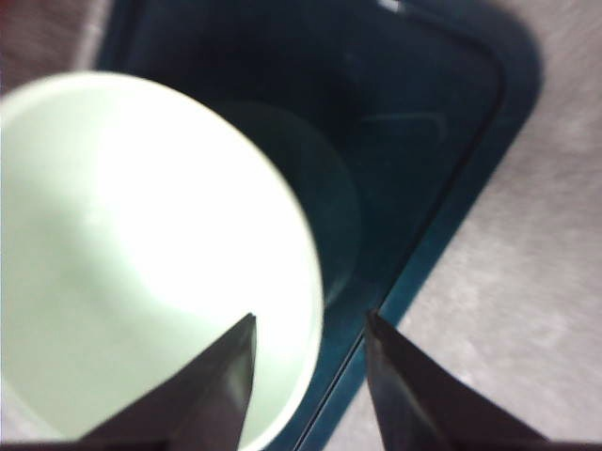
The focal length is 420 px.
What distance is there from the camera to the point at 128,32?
17.1 centimetres

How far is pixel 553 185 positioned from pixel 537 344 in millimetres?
63

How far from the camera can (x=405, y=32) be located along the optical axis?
0.151 metres

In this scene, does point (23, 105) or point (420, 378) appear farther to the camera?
point (23, 105)

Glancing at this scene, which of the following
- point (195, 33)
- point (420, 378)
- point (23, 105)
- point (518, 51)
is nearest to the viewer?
point (420, 378)

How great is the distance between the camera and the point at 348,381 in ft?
0.602

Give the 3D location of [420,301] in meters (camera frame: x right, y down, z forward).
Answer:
(0.046, 0.032, 0.175)

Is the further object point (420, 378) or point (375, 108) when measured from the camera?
point (375, 108)

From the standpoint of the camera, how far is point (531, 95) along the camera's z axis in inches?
5.87

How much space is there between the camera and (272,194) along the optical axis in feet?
0.384

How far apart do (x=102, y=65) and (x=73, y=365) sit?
0.402 ft

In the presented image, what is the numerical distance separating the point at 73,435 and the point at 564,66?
21.8 centimetres

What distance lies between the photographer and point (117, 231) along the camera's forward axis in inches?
6.82

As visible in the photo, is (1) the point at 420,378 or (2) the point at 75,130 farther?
(2) the point at 75,130

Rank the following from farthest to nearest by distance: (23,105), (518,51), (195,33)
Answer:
1. (195,33)
2. (518,51)
3. (23,105)

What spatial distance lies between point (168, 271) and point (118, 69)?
8.5 cm

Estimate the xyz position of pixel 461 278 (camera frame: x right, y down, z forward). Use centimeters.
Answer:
(6.1, 2.2, 17.0)

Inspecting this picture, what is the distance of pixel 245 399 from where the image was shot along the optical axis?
10.8 centimetres

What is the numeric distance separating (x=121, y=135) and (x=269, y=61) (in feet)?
0.203

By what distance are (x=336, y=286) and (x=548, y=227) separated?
8.4 centimetres

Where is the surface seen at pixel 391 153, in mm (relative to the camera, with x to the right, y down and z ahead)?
(31, -27, 161)

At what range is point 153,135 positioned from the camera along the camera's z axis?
0.136 metres

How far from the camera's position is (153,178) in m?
0.155
